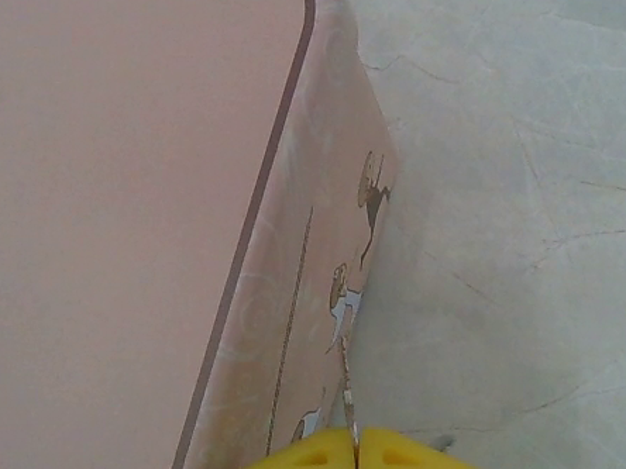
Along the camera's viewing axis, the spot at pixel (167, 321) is 7.7 cm out.
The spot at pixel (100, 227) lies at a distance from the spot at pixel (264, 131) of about 2.7 cm.
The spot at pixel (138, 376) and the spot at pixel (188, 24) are 5.0 cm apart.
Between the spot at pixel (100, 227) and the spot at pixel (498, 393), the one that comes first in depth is the spot at pixel (100, 227).
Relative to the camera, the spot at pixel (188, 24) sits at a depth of 8.2 cm.
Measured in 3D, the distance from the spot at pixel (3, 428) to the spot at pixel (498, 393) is 11.4 cm.
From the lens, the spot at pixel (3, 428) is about 8.0 cm away.
